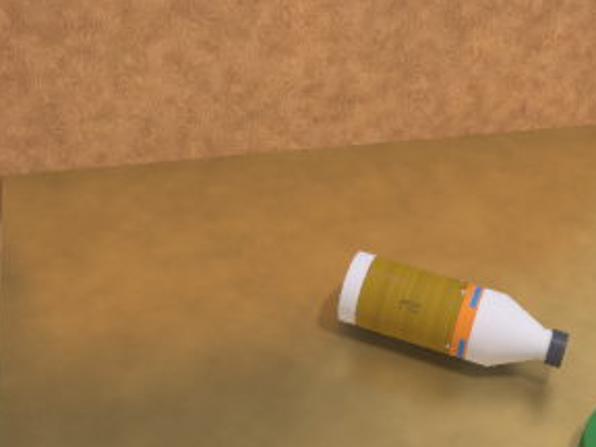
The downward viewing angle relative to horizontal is 38 degrees.
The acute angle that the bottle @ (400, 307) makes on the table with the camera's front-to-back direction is 69 degrees.
